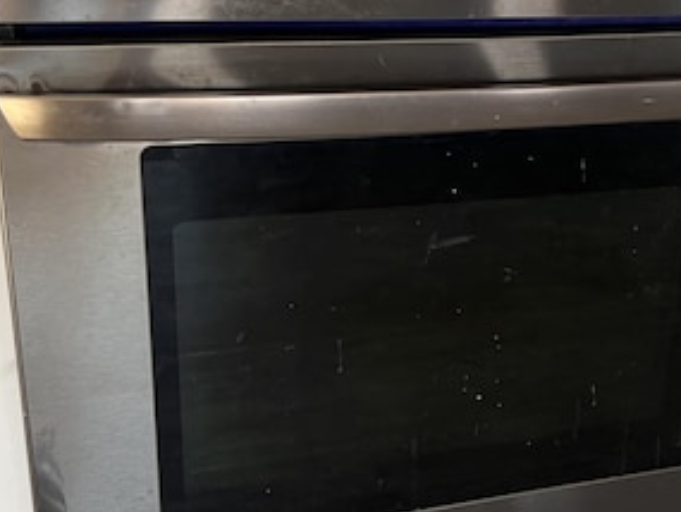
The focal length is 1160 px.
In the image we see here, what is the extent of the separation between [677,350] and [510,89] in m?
0.33

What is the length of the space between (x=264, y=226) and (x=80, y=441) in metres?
0.22

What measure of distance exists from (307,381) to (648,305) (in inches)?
12.3

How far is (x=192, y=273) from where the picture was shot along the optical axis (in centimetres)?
89

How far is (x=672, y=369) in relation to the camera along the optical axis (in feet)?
3.45

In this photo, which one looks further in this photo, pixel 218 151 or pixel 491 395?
pixel 491 395

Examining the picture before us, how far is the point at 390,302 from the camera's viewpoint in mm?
950

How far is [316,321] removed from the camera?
3.09 feet

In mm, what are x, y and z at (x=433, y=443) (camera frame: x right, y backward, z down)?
(83, -1023, 166)

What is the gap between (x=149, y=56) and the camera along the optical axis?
809 millimetres

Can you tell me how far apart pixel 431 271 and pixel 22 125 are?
0.33 metres

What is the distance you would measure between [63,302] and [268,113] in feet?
0.68

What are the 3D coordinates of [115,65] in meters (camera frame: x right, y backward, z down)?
(-0.15, -0.81, -0.13)

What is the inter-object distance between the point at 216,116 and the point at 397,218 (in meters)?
0.18

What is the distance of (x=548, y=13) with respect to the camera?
0.86 metres

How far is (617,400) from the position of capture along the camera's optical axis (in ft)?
3.46

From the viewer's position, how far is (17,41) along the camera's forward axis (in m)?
0.82

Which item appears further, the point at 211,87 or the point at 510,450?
the point at 510,450

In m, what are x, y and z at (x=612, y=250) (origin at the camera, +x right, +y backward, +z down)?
(0.23, -0.98, -0.01)

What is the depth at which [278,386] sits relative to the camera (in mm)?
955

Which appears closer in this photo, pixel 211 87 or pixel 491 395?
pixel 211 87
